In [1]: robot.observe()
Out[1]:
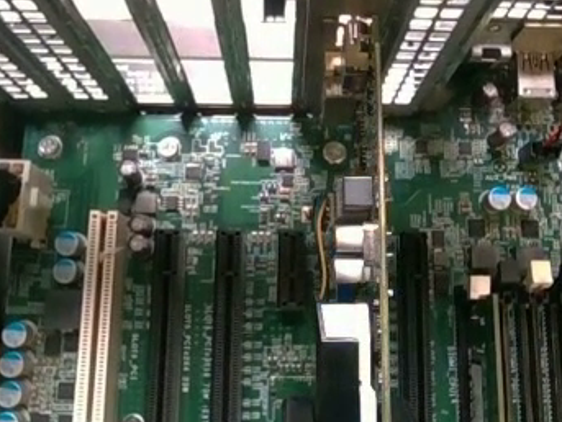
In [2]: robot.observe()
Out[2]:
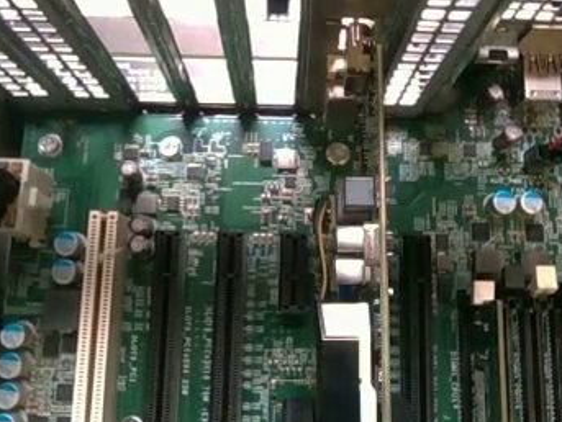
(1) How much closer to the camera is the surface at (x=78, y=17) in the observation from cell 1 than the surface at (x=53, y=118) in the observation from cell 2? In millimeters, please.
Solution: 65mm.
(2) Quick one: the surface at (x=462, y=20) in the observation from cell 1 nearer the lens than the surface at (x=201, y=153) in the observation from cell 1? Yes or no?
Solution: Yes.
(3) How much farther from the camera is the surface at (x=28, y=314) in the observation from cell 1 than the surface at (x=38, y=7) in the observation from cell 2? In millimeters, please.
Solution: 65mm.
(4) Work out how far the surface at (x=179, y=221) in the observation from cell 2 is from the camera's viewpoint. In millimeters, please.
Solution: About 221mm.
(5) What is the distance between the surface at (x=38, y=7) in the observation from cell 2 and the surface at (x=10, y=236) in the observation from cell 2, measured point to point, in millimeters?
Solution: About 94mm.
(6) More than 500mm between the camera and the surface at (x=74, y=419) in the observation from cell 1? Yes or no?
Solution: No.
